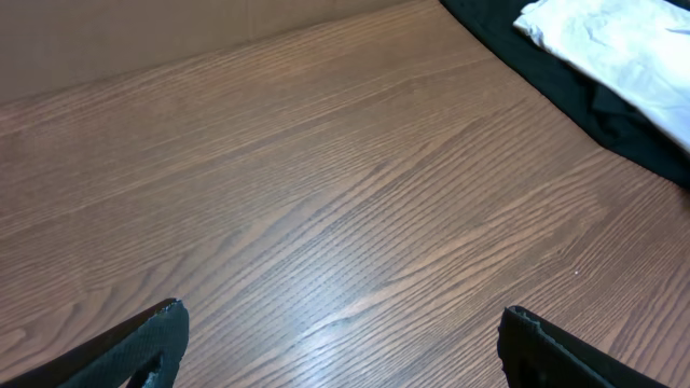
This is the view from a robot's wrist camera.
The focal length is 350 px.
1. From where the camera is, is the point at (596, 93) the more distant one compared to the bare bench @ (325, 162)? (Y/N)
Y
